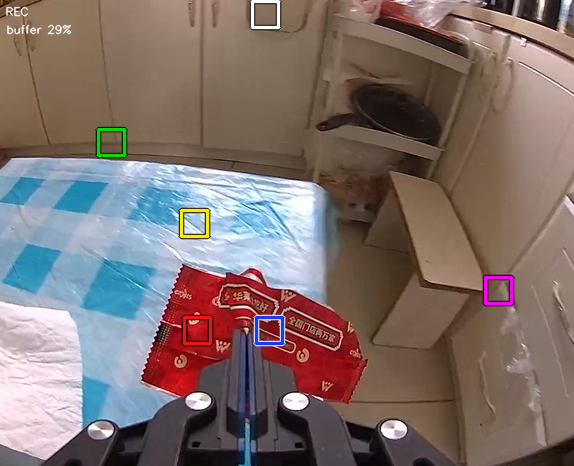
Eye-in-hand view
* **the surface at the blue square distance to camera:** 13.9 centimetres.
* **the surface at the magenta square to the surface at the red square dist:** 59.8 centimetres.
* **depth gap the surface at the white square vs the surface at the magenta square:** 16.3 centimetres.
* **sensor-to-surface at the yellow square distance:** 29.8 centimetres.
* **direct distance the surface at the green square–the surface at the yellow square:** 101.1 centimetres.
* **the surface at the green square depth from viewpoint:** 104.4 centimetres.
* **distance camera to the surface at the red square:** 13.4 centimetres.
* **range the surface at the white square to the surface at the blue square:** 81.5 centimetres.
